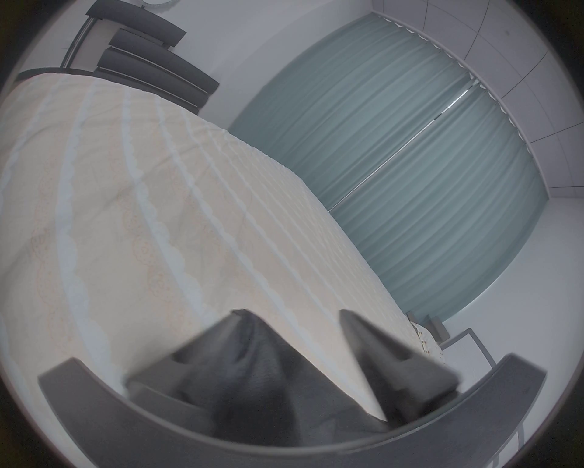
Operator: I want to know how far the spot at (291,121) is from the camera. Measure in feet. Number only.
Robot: 5
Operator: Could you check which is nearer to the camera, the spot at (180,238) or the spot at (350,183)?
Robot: spot at (180,238)
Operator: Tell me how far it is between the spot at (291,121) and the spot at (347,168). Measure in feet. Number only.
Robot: 3
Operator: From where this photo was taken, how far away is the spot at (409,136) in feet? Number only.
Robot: 3
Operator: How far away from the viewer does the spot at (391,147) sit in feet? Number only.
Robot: 4
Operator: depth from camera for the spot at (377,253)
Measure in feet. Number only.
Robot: 4
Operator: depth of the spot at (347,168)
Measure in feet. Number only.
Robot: 4
